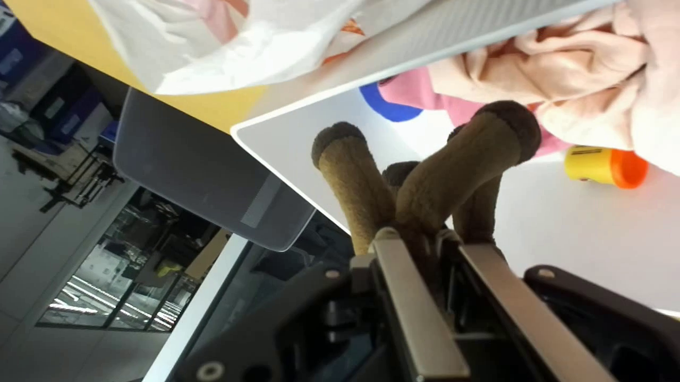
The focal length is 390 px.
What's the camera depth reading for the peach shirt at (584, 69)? Approximately 25.3 cm.
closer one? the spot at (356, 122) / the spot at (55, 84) The spot at (356, 122).
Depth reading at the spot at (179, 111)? Approximately 87.7 cm.
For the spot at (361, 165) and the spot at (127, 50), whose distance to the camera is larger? The spot at (127, 50).
